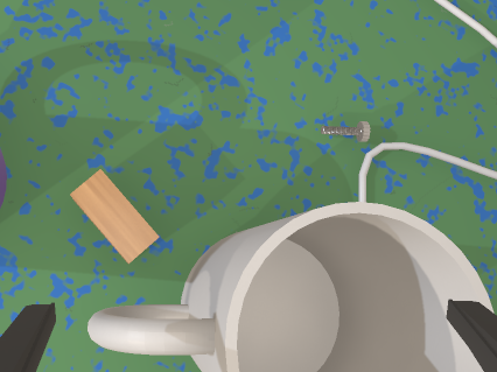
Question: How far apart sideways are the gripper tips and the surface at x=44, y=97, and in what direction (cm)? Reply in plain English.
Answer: Should be 8.1 cm to the left.

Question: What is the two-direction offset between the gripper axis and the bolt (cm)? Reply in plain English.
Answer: Move 6.3 cm to the right and 1.0 cm up to align with the bolt.

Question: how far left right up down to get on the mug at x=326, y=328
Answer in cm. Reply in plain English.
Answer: Correction is 4.5 cm to the right and 7.0 cm down.

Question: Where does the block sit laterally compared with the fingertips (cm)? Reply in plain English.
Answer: Should be 4.6 cm to the left.

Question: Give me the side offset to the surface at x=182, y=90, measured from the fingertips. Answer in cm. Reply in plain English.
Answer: Just about 1.8 cm to the left.

